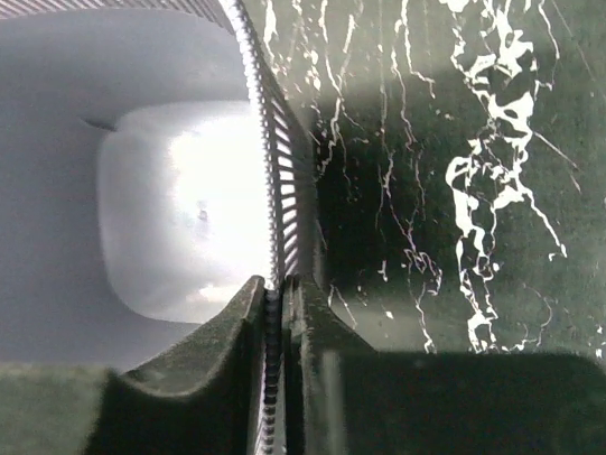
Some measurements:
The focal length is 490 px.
range point [229, 322] to point [420, 45] (m) ... 0.29
distance between point [14, 5] and point [196, 287] (m) ... 0.20
front-most of point [562, 443], point [204, 55] ... point [562, 443]
point [483, 139] / point [204, 55] distance (m) ... 0.18
point [14, 5] depth value (m) ... 0.23
camera depth of point [229, 322] (m) ... 0.10
